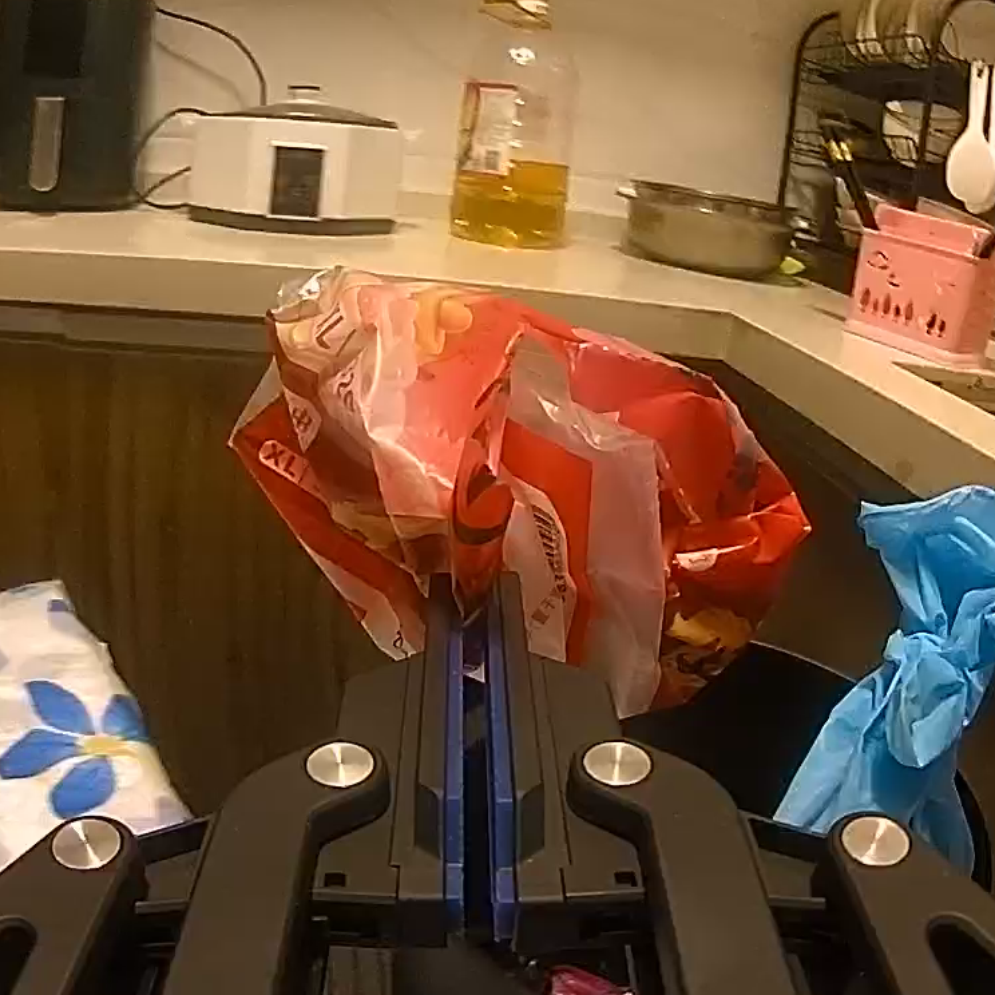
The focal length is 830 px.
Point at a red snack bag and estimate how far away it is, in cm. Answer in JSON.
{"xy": [424, 429], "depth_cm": 12.7}
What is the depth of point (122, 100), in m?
0.981
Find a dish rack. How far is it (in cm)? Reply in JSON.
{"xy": [848, 86], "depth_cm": 118.0}
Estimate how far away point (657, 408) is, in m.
0.149
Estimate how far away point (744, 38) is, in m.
1.257
